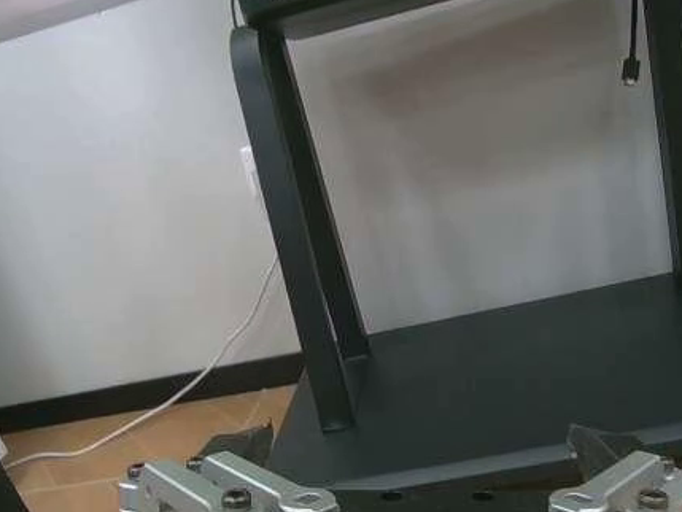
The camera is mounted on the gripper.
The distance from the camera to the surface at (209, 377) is 119.5 cm.
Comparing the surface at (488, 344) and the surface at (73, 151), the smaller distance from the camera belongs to the surface at (488, 344).
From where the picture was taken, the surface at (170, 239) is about 113.8 cm away.
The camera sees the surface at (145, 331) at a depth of 120.2 cm.
